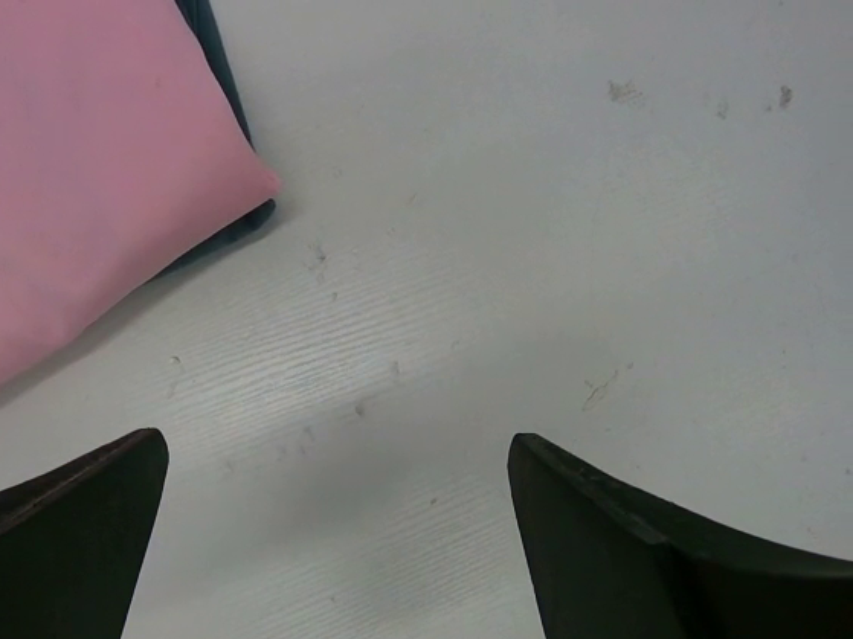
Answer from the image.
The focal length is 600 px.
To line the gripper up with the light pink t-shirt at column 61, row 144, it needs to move 13.0 cm left.
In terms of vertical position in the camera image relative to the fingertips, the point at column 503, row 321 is further up.
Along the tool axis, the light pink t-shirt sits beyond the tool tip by 16.8 cm.
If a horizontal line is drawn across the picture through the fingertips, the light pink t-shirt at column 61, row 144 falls above it.
